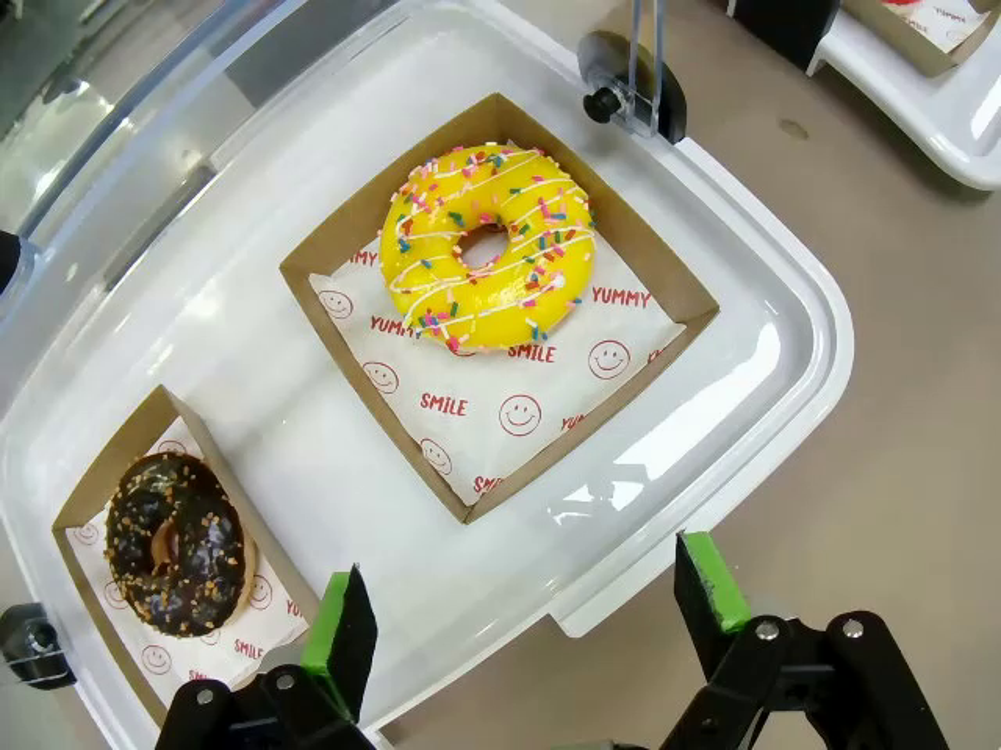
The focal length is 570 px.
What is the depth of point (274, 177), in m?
0.281
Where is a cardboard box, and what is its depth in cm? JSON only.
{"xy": [495, 117], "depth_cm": 24.4}
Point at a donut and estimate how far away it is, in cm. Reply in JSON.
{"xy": [505, 303], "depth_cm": 21.6}
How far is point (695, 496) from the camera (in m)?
0.210
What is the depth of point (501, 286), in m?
0.217
